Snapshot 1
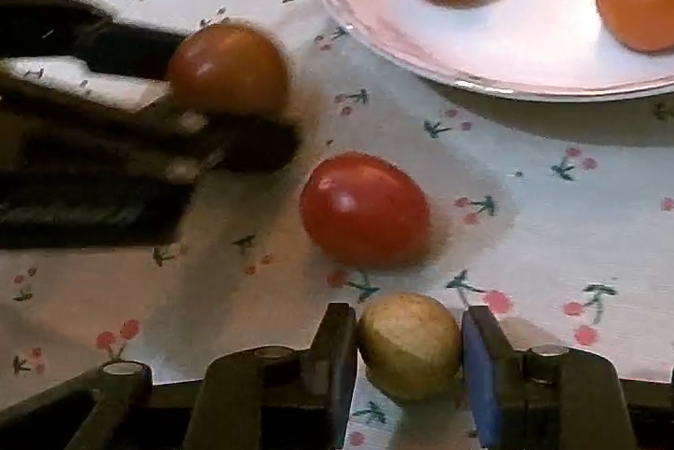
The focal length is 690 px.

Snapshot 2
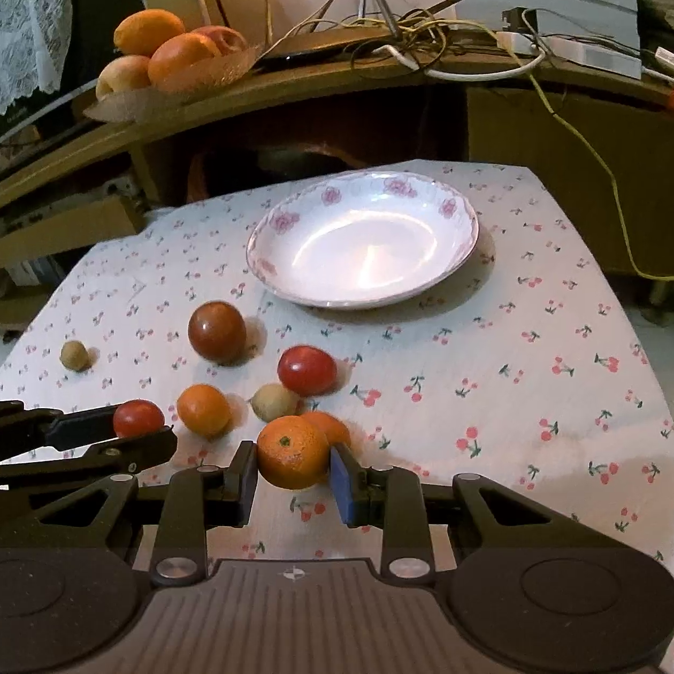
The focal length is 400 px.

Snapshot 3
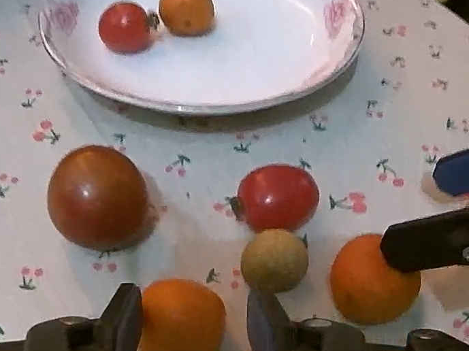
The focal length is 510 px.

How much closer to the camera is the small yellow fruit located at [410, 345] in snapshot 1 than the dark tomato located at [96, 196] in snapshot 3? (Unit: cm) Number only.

5.4

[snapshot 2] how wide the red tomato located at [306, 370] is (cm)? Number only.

3.6

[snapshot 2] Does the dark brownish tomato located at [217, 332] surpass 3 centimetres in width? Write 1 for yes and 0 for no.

1

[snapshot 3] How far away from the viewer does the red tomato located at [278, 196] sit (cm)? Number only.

20.0

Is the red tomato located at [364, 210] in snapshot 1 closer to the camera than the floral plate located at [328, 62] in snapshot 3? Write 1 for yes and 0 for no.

1

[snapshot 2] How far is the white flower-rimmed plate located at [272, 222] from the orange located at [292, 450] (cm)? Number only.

24.9

